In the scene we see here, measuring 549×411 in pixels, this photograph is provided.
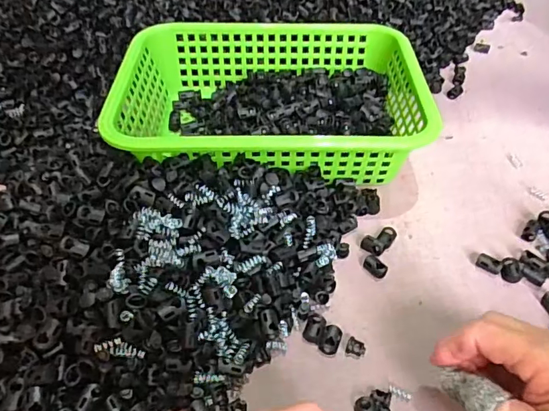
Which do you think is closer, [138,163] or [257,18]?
[138,163]

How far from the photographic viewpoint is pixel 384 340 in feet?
1.145

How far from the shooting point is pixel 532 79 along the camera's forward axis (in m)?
0.623

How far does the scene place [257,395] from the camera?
0.323 metres

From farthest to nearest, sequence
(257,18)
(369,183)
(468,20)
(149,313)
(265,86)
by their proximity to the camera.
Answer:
(468,20) > (257,18) > (265,86) > (369,183) > (149,313)

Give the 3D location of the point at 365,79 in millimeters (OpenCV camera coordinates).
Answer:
(104, -143, 531)

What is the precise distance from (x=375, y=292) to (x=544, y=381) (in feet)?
0.521

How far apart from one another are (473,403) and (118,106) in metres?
0.365

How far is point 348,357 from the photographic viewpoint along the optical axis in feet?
1.115

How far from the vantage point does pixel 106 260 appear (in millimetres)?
339

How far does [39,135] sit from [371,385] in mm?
412

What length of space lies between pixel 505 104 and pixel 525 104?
27mm

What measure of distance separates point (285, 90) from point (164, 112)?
5.59 inches

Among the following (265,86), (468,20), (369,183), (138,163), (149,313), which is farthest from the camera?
(468,20)

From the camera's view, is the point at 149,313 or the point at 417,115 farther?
the point at 417,115

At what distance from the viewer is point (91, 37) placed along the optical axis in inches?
22.94

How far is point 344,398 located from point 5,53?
0.561m

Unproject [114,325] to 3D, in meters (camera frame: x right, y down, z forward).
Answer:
(-0.104, 0.078, 0.307)

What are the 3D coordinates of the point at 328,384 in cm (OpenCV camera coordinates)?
(3.8, 12.6, 32.9)

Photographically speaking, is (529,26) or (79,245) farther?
(529,26)

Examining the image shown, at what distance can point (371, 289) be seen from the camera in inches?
14.99

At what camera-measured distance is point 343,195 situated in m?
0.423

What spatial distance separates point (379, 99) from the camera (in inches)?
20.25
